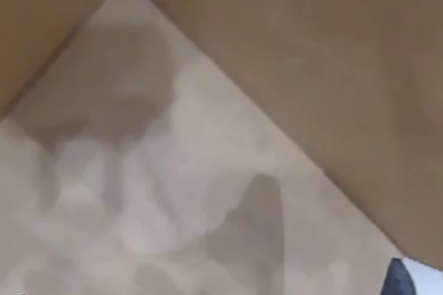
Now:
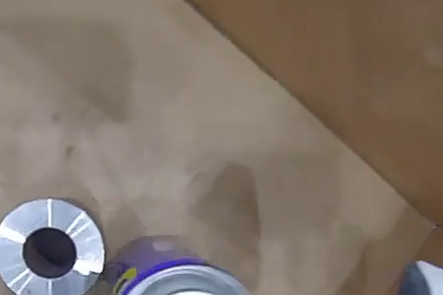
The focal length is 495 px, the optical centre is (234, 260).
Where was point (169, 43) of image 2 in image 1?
[317, 225]
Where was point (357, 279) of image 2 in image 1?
out of view
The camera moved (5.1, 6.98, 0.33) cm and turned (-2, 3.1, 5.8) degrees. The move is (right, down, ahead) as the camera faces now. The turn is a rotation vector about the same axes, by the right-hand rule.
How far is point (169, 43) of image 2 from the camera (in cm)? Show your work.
In image 1: (317, 225)
Lens distortion: small
With the camera's turn undone = (317, 225) rotated by (2, -3.1, -5.8) degrees = (285, 201)
Parallax in y = 201 − 43 = 158 px
Pixels from centre = 201 − 260 = -59 px
Depth = (focal length × move down − pixels from centre × move ahead) / parallax = (495 × 6.98 − (-59) × 0.33) / 158 = (3455.1 − (-19.47)) / 158 = 3474.57 / 158 = 22.0 cm
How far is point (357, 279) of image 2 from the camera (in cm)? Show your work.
In image 1: out of view, so can't triangulate
Depth by eye ≈ 25.7 cm
